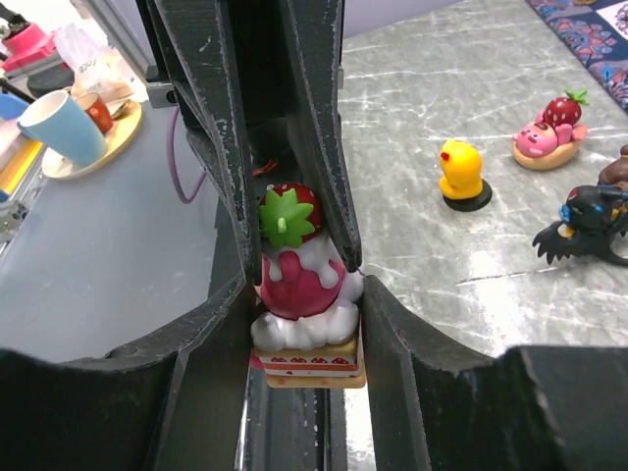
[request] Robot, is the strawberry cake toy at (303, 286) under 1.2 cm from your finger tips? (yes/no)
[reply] No
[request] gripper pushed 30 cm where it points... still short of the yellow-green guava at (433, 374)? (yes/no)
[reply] Not in the image
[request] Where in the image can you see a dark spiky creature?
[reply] (589, 221)
